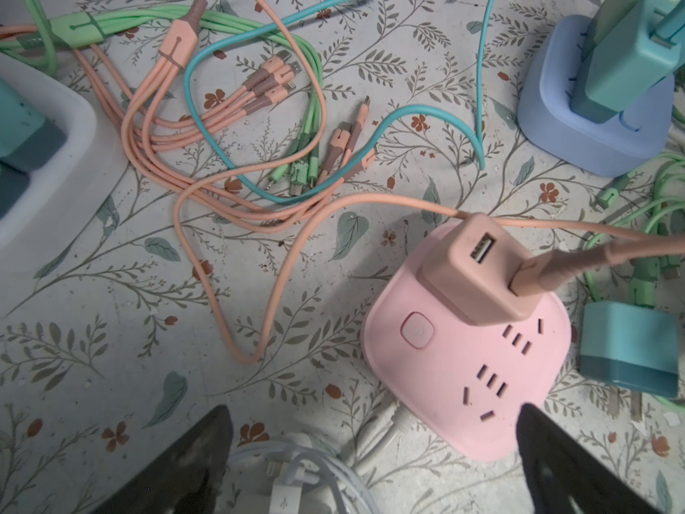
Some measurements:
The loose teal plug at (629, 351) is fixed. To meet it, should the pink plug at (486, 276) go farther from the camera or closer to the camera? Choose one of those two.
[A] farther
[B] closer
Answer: A
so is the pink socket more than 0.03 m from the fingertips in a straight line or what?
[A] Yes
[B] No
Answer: A
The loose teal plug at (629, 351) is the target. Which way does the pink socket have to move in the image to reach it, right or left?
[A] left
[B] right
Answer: B
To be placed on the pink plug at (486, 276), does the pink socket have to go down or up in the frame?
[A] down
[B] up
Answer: B
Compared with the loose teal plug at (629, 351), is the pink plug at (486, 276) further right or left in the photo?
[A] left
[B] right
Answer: A
